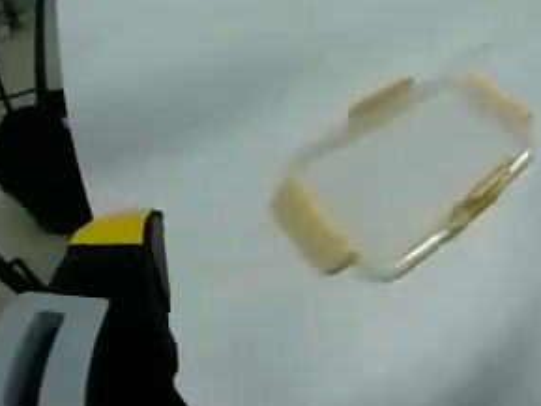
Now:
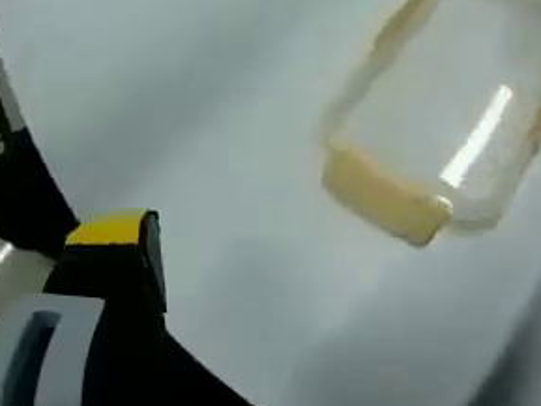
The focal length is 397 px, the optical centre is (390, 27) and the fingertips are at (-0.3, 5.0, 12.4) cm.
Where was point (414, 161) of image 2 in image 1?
[346, 212]
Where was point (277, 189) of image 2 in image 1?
[235, 199]
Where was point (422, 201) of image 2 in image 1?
[341, 242]
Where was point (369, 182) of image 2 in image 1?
[306, 215]
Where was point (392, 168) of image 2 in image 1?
[327, 211]
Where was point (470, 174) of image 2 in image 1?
[388, 235]
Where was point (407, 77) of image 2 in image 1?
[368, 150]
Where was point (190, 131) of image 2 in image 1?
[186, 139]
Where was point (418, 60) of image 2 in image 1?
[384, 140]
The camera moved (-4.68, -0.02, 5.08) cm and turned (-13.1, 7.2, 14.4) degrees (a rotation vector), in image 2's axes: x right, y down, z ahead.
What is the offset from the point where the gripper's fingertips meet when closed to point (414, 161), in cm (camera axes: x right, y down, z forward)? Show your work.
Same point in image 1: (346, 212)
Lens distortion: large, but it has little effect on this depth
Corrected for the turn = (346, 212) rotated by (13.1, -7.2, -14.4) degrees = (334, 124)
Parallax in x = 334 − 414 = -80 px
Pixels from centre = 334 − 390 = -56 px
Depth = (focal length × move right − pixels from centre × move ahead) / parallax = (397 × (-4.68) − (-56) × 5.08) / (-80) = (-1857.96 − (-284.48)) / (-80) = -1573.48 / (-80) = 19.7 cm
Right of the camera ≈ 1.3 cm
Down from the camera ≈ 7.0 cm
From the fingertips = (right, down, depth) − fingertips = (1.3, 7.0, 19.7) − (-0.3, 5.0, 12.4) = (1.6, 2.0, 7.3) cm
Between the fingers? no
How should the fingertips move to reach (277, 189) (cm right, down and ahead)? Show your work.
Same point in image 1: (235, 199)
Lens distortion: too large to triangulate
Depth by eye ≈ 18.7 cm
Right of the camera ≈ -5.8 cm
Down from the camera ≈ 8.4 cm
From the fingertips = (right, down, depth) − fingertips = (-5.8, 8.4, 18.7) − (-0.3, 5.0, 12.4) = (-5.5, 3.4, 6.3) cm
Between the fingers? no
